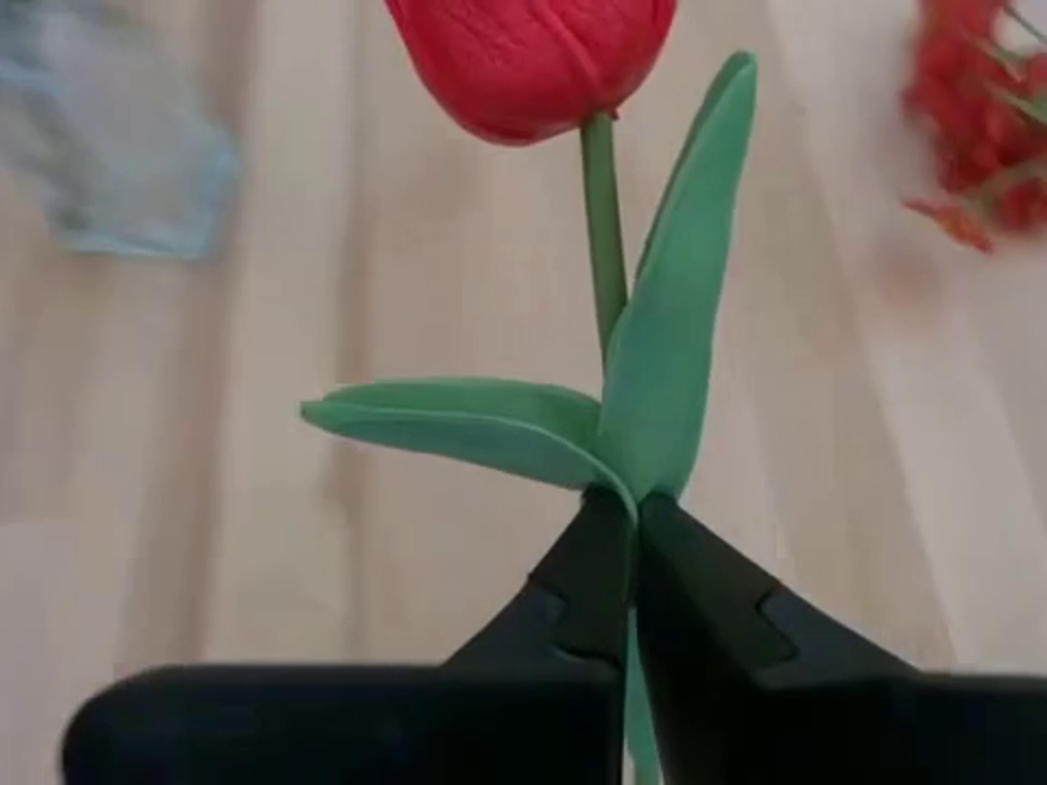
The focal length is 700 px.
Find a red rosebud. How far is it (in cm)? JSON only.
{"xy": [531, 64], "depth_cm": 10.4}
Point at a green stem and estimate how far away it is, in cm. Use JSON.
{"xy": [598, 134], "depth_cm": 11.3}
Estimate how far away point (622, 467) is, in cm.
11.1
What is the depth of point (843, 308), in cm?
27.5
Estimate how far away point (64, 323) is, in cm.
25.0
